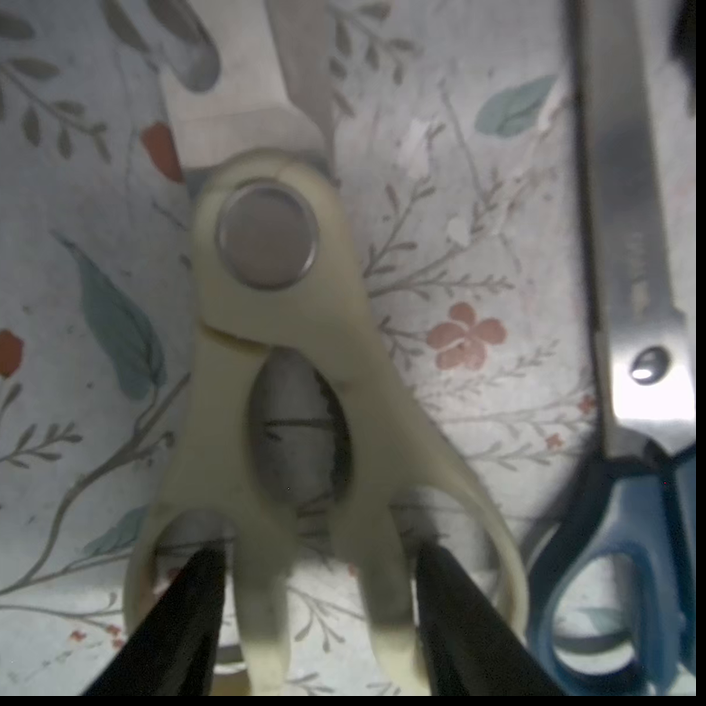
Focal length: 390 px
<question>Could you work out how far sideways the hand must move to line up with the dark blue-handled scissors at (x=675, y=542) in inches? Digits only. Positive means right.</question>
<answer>3.1</answer>
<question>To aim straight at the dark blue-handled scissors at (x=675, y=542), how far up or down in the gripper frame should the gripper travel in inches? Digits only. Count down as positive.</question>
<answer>-0.5</answer>
